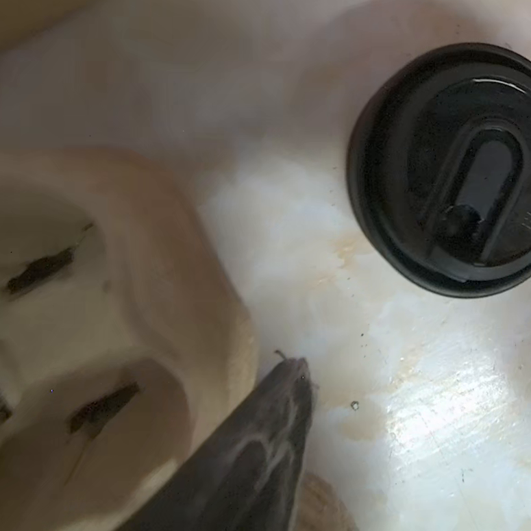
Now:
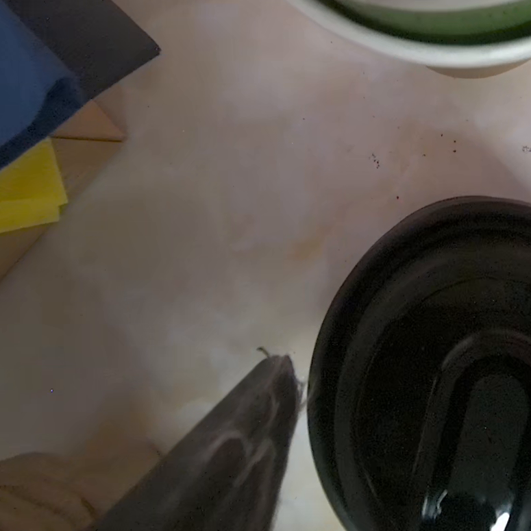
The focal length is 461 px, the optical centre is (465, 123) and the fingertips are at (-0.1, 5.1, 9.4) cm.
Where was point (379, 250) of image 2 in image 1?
[416, 66]
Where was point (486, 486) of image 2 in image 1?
[479, 201]
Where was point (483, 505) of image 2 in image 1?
[475, 213]
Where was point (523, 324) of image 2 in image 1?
[514, 117]
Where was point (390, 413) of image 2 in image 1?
[426, 149]
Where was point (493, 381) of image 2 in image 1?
[492, 145]
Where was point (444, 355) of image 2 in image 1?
[465, 123]
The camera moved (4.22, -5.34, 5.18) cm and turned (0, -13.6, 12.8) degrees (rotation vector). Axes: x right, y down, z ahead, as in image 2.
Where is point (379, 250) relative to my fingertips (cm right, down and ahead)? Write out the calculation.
Match in image 1: (416, 66)
Lens distortion: small
Without the rotation = (416, 66) rotated by (0, 13.6, -12.8) degrees = (514, 66)
Disparity in y = 66 - 250 = -184 px
Pixels from centre = 66 - 123 = -57 px
Depth = (focal length × move down - pixels from centre × move ahead) / disparity = (461 × (-5.34) - (-57) × 5.18) / (-184) = (-2461.74 - (-295.26)) / (-184) = -2166.48 / (-184) = 11.8 cm
Right of the camera ≈ -2.2 cm
Down from the camera ≈ 3.0 cm
From the fingertips = (right, down, depth) - fingertips = (-2.2, 3.0, 11.8) - (-0.1, 5.1, 9.4) = (-2.1, -2.1, 2.4) cm
Between the fingers? no
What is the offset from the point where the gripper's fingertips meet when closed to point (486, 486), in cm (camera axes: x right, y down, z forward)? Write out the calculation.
Match in image 1: (479, 201)
Lens distortion: small
Without the rotation = (479, 201) rotated by (0, 13.6, -12.8) degrees = (609, 186)
Disparity in y = 186 - 486 = -300 px
Pixels from centre = 186 - 123 = 63 px
Depth = (focal length × move down - pixels from centre × move ahead) / disparity = (461 × (-5.34) - 63 × 5.18) / (-300) = (-2461.74 - 326.34) / (-300) = -2788.08 / (-300) = 9.3 cm
Right of the camera ≈ 0.4 cm
Down from the camera ≈ 6.9 cm
From the fingertips = (right, down, depth) - fingertips = (0.4, 6.9, 9.3) - (-0.1, 5.1, 9.4) = (0.5, 1.8, -0.1) cm
Between the fingers? maybe
